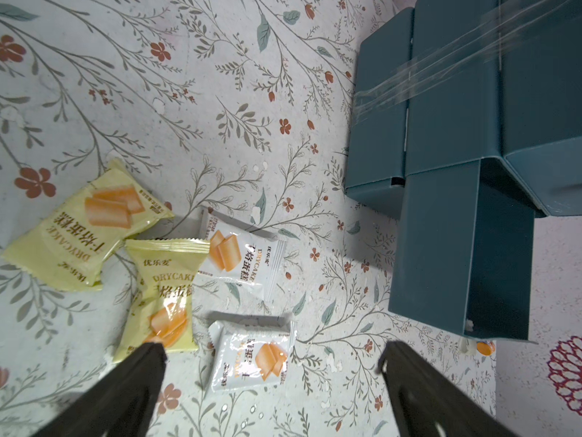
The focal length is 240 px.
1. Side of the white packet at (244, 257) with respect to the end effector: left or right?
left
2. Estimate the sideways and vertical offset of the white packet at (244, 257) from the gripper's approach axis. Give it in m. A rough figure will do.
left by 0.03m, down by 0.03m
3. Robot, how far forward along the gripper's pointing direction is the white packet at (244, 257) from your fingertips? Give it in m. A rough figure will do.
0.11m
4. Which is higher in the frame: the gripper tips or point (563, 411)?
the gripper tips
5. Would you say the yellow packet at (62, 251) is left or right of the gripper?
left
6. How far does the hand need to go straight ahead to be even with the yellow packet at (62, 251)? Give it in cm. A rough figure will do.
5cm
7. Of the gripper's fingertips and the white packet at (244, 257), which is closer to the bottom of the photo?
the gripper's fingertips
